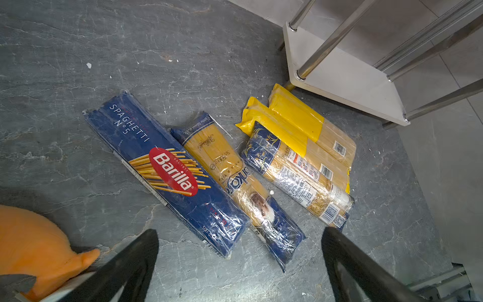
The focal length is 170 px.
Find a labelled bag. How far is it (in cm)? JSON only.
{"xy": [200, 136], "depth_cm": 28.1}
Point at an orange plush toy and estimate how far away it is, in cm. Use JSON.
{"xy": [52, 264], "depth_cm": 17.1}
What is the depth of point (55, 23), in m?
0.278
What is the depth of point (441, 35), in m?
0.616
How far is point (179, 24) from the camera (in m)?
0.386
